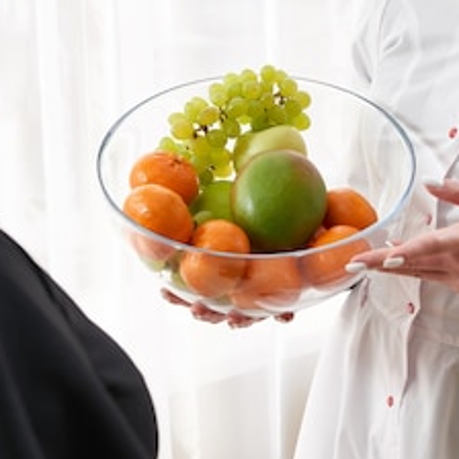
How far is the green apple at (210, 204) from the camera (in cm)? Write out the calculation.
Edges: (212, 181), (212, 219)
Actual span ≈ 3.7 cm
Span in the image = 219 - 181 = 38 px
Focal length ≈ 1270 px
Distance = focal length · actual span / span in the image = 1270 · 3.7 / 38 = 123.7 cm
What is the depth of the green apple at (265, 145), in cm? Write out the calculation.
Edges: (234, 155), (304, 140)
Actual span ≈ 7.1 cm
Span in the image = √((304 - 234)² + (155 - 140)²) = 72 px
Distance = focal length · actual span / span in the image = 1270 · 7.1 / 72 = 125.2 cm
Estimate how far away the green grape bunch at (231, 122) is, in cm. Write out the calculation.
Edges: (175, 154), (297, 80)
Actual span ≈ 14.7 cm
Span in the image = √((297 - 175)² + (154 - 80)²) = 143 px
Distance = focal length · actual span / span in the image = 1270 · 14.7 / 143 = 130.6 cm
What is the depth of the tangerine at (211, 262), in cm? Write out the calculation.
Edges: (234, 223), (199, 295)
Actual span ≈ 7.3 cm
Span in the image = √((234 - 199)² + (295 - 223)²) = 80 px
Distance = focal length · actual span / span in the image = 1270 · 7.3 / 80 = 115.9 cm
